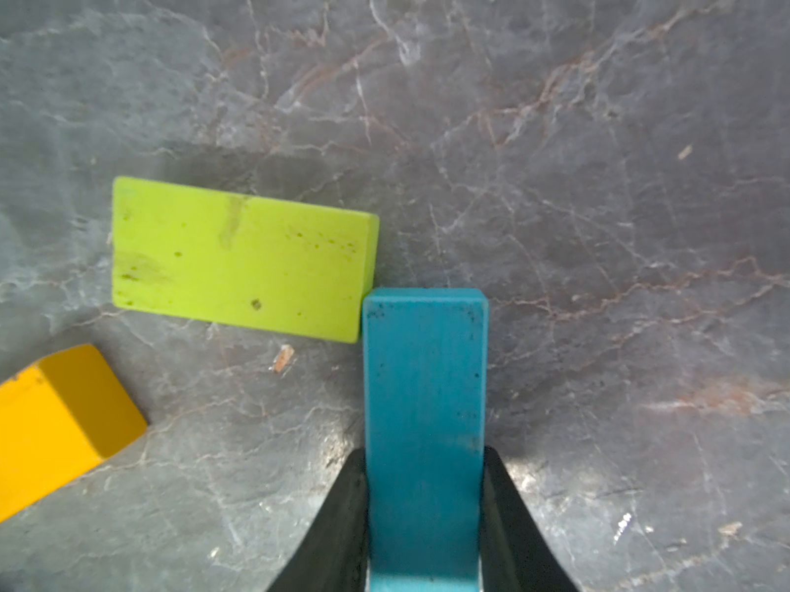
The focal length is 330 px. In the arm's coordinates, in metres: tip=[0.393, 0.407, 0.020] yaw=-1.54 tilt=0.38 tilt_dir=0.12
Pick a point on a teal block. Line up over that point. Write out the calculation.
Teal block: at (424, 410)
Going straight down, the gripper lands at: (427, 476)
Gap right in the image ≈ 0.000 m
Gap up in the image ≈ 0.024 m
Image right, in the arm's axes = (cos(yaw), sin(yaw)) = (cos(-1.54), sin(-1.54)) = (0.031, -1.000)
Image up, in the arm's axes = (-sin(yaw), cos(yaw)) = (1.000, 0.031)
Move = gap right × image right + gap up × image up = 0.000 × (0.031, -1.000) + 0.024 × (1.000, 0.031) = (0.024, 0.001) m
New position = tip + move = (0.393, 0.407) + (0.024, 0.001) = (0.417, 0.408) m
Length of the move = √(0.024² + 0.001²) = 0.024 m
Lined up to begin with (within 0.02 m)? 0.024 ≥ 0.02, so no
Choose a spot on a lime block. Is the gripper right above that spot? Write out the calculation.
Lime block: at (239, 259)
Going straight down, the gripper lands at: (427, 476)
Gap right in the image ≈ -0.045 m
Gap up in the image ≈ 0.057 m
Image right, in the arm's axes = (cos(yaw), sin(yaw)) = (cos(-1.54), sin(-1.54)) = (0.031, -1.000)
Image up, in the arm's axes = (-sin(yaw), cos(yaw)) = (1.000, 0.031)
Move = gap right × image right + gap up × image up = -0.045 × (0.031, -1.000) + 0.057 × (1.000, 0.031) = (0.056, 0.047) m
New position = tip + move = (0.393, 0.407) + (0.056, 0.047) = (0.449, 0.454) m
Length of the move = √(0.056² + 0.047²) = 0.073 m
Lined up (within 0.02 m)? 0.073 ≥ 0.02, so no
